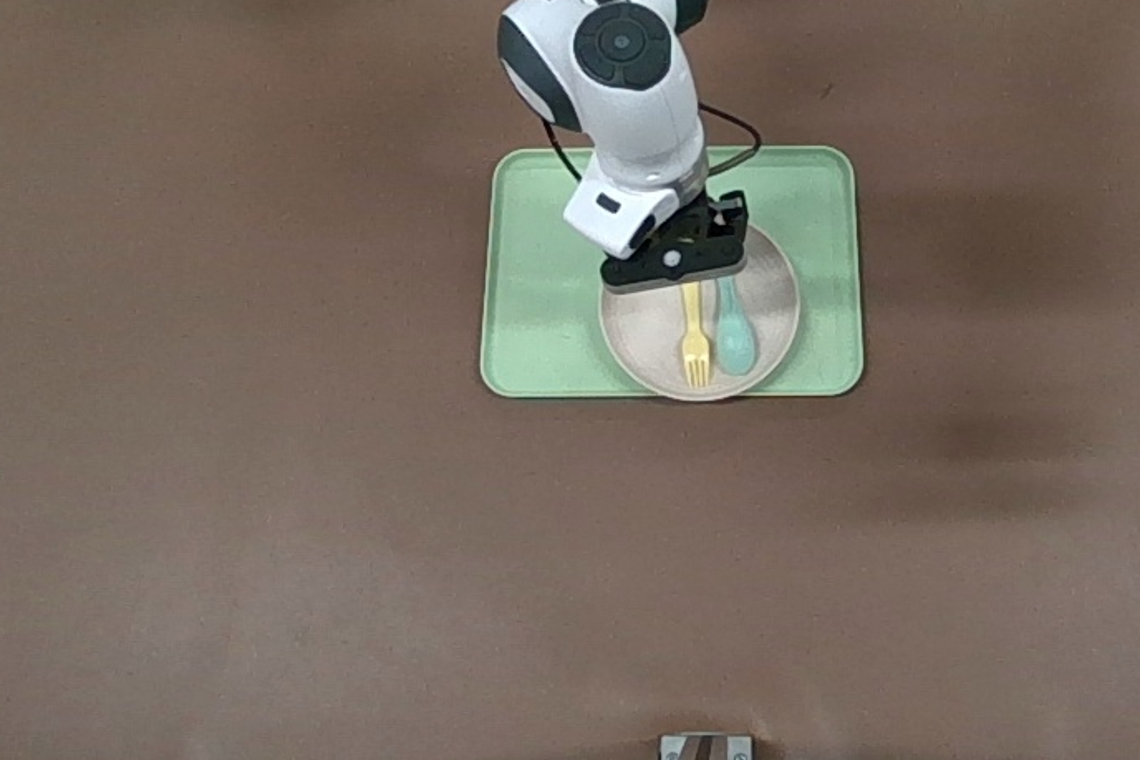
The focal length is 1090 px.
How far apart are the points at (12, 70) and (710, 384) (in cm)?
86.7
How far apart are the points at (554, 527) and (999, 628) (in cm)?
42.5
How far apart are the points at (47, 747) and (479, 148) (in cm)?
68.7
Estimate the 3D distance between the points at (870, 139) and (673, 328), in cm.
30.4
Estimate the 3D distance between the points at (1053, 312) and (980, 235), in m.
0.106
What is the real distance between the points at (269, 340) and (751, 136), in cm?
54.5
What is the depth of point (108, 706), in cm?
99.3
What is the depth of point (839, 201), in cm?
115.2
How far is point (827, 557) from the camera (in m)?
1.028
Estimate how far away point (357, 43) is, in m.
1.240
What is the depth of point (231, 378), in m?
1.104
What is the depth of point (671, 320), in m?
1.098
